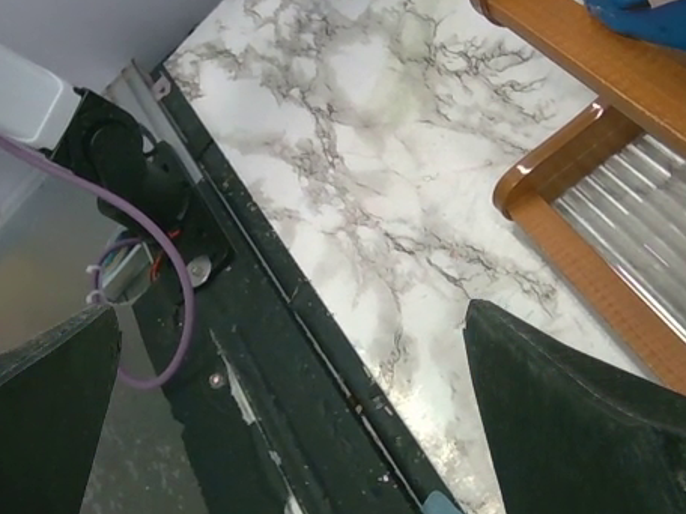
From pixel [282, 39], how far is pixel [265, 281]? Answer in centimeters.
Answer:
26.6 cm
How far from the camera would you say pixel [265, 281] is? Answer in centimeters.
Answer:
46.7 cm
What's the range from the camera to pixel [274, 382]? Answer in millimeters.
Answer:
421 mm
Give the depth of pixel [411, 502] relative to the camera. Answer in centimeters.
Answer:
34.4 cm
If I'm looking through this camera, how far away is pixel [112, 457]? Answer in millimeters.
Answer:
471 mm
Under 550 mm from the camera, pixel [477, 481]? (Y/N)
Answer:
Y
